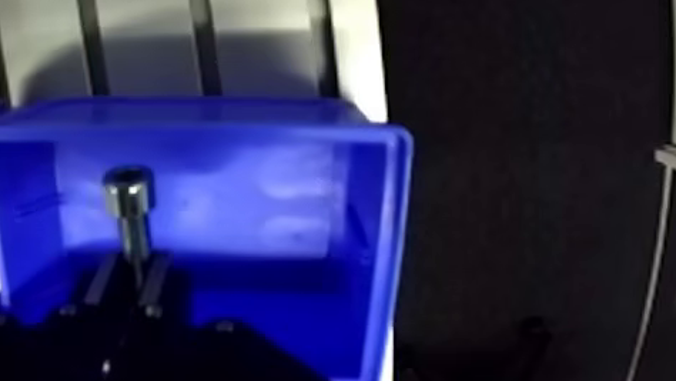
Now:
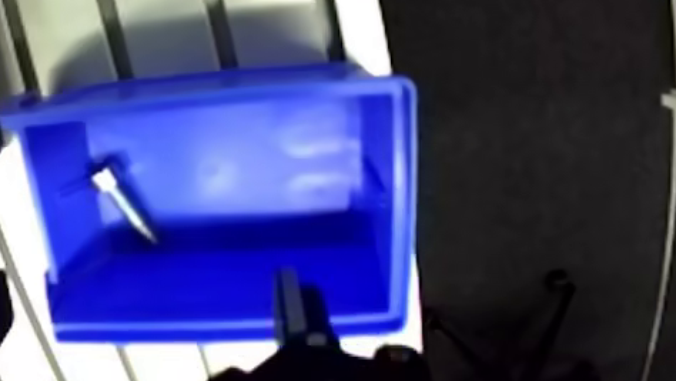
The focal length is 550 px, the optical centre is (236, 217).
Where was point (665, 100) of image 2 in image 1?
[658, 155]
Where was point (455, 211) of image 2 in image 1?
[437, 251]
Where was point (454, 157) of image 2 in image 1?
[440, 196]
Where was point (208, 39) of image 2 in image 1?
[193, 60]
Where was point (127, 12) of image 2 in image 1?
[109, 23]
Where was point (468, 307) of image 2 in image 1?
[441, 348]
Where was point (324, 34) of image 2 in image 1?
[318, 66]
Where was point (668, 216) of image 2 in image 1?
[651, 271]
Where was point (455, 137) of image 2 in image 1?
[444, 176]
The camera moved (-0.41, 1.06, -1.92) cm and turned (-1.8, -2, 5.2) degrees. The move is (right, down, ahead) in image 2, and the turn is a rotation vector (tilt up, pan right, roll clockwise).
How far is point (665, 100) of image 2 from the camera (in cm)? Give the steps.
In image 1: (658, 155)
Lens distortion: too large to triangulate
Estimated depth ~ 106.8 cm
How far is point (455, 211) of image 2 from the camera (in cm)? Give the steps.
In image 1: (437, 251)
Lens distortion: too large to triangulate
Estimated depth ~ 120.5 cm
